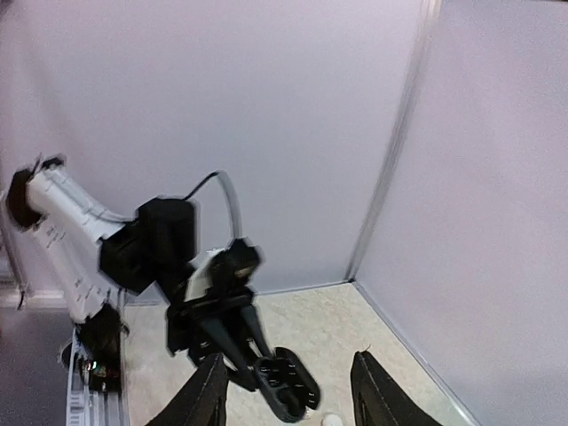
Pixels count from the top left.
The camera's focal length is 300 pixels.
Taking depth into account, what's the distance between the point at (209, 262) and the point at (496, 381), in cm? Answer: 69.8 cm.
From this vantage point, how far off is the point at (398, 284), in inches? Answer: 32.6 in.
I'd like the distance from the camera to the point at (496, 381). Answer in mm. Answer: 504 mm.
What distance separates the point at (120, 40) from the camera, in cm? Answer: 46.2 cm.
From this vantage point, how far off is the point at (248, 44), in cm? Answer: 56.8 cm.
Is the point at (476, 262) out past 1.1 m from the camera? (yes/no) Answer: No.
